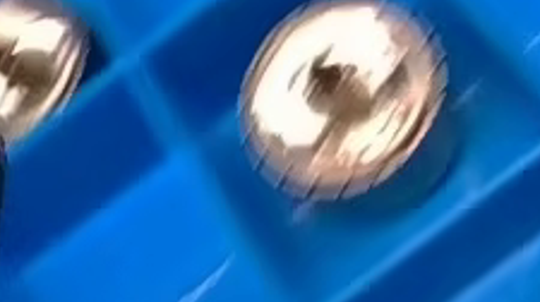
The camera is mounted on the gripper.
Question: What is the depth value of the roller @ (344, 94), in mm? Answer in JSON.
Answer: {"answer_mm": 162}

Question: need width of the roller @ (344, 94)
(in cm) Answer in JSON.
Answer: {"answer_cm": 4}

